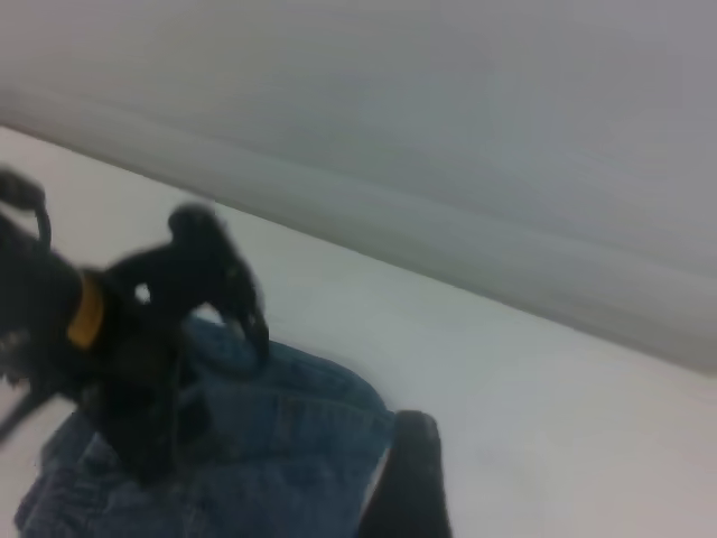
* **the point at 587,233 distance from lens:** 67.7 centimeters
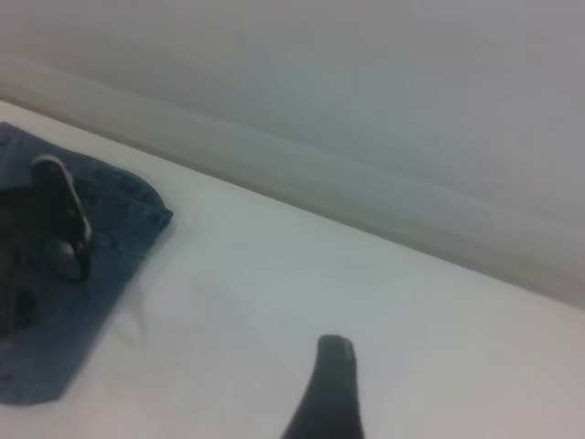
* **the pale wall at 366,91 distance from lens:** 59.8 centimeters
